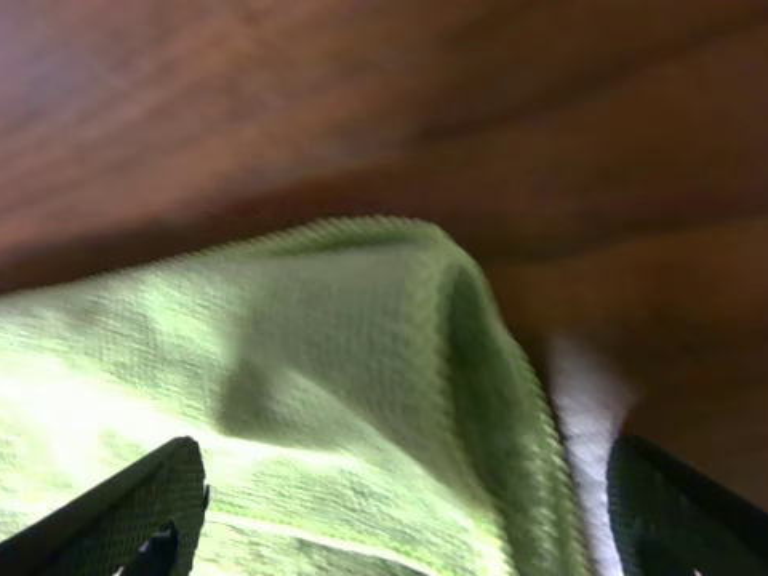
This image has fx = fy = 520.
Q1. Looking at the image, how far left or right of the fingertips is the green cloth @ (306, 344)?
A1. Left by 0.6 in

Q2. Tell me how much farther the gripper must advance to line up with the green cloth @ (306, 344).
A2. Approximately 0.2 in

